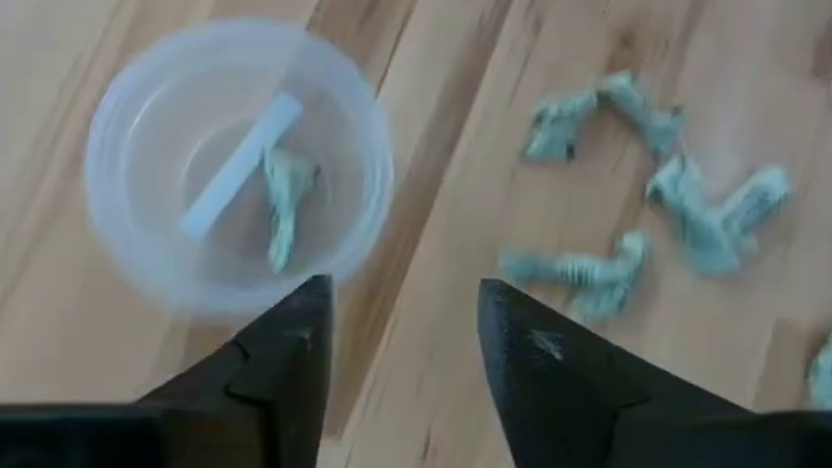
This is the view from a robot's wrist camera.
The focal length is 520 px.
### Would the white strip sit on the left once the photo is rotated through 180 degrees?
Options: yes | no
no

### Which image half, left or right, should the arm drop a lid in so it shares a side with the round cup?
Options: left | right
left

